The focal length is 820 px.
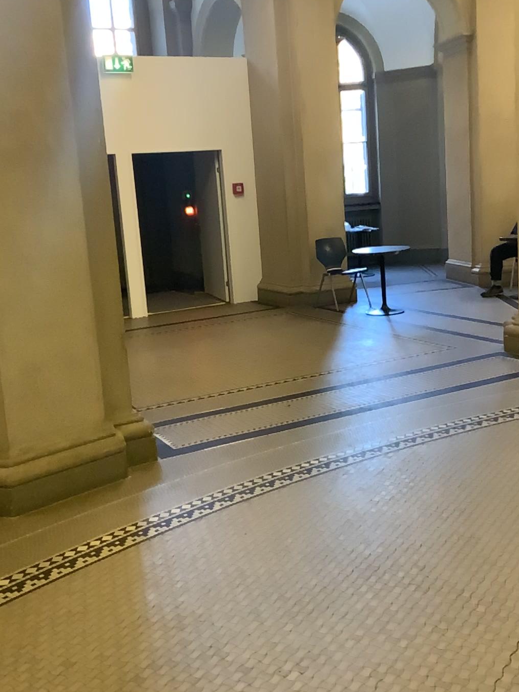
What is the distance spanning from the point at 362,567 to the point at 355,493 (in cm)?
75

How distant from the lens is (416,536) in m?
3.49

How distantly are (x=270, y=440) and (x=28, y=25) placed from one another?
259 centimetres

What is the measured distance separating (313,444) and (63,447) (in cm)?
139

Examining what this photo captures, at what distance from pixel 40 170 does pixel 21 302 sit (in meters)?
0.66

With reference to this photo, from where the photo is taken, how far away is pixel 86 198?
14.0 feet

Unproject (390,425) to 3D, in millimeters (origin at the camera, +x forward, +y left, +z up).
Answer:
(4947, -788, -475)

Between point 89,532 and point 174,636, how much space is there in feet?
3.36

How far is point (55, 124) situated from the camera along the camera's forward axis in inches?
162

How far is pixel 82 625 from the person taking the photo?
3.00m

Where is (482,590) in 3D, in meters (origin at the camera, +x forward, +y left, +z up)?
(3.01, -0.81, -0.89)

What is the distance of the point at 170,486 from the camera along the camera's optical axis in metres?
4.27

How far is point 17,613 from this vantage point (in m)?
3.12

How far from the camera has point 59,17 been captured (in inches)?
159

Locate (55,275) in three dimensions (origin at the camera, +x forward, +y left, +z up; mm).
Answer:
(4205, 1047, 366)

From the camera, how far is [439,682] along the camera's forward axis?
2505mm

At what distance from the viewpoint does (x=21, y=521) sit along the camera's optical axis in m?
4.00
